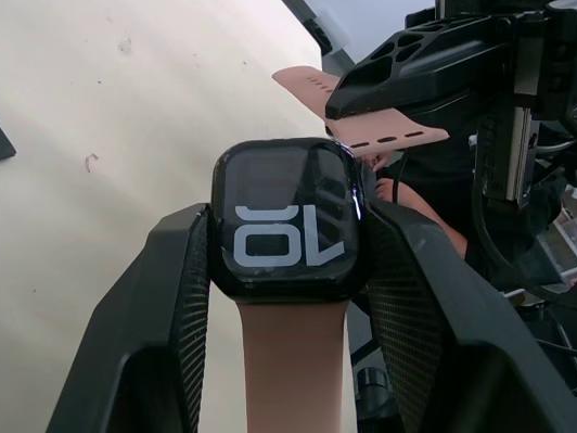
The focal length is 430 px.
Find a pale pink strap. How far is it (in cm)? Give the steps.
Pixel: (292, 341)
Endpoints: (245, 367), (342, 367)
Size in pixels = 342 - 245 = 97 px
Physical size ≈ 2.1 cm
Distance from the camera = focal length × physical size / size in pixels = 430 × 2.1 / 97 = 9.3 cm
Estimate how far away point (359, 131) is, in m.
0.111
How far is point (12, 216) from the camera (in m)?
0.150
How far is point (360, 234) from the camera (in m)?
0.089
